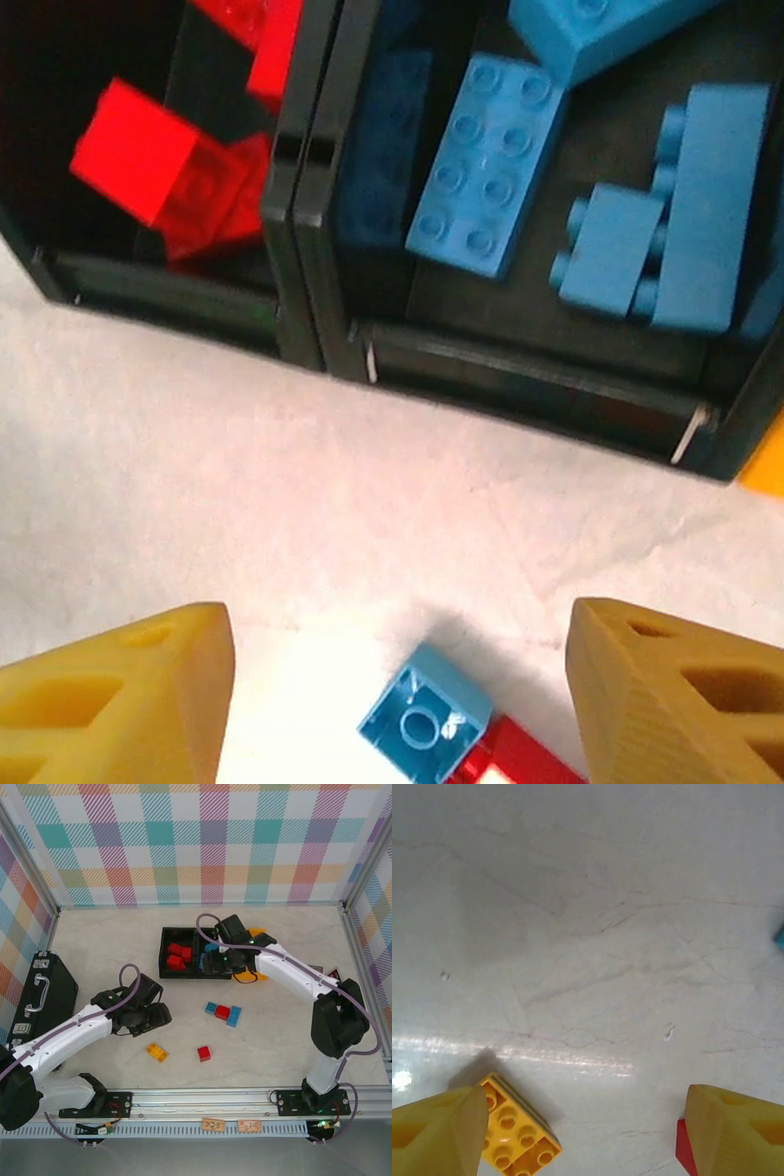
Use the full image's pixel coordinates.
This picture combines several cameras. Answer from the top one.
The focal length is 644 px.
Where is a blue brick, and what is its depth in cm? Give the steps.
Position in the image: (428, 718)
Endpoints: (387, 688), (469, 751)
Size in the image = √((469 - 387)² + (751 - 688)²) = 103 px
Physical size ≈ 3.2 cm
Depth = focal length · physical size / size in the image = 644 · 3.2 / 103 = 20.0 cm
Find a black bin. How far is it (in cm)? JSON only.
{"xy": [526, 368], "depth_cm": 17.2}
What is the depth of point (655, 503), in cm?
20.4
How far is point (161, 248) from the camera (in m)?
0.256
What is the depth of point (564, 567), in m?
0.213
